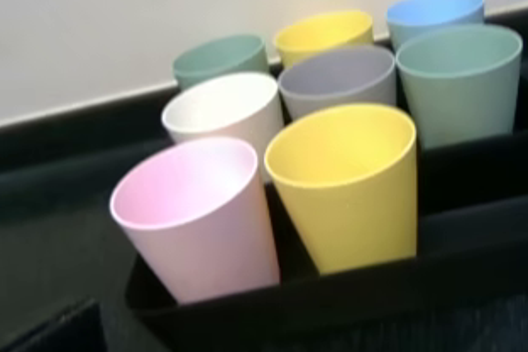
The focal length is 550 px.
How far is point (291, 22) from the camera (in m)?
0.502
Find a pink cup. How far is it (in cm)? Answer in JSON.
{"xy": [187, 200], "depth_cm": 30.3}
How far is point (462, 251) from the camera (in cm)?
26.0
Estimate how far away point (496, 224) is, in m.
0.329
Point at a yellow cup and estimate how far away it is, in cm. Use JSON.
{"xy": [341, 166], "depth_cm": 31.0}
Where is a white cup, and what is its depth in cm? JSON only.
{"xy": [236, 99], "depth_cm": 36.5}
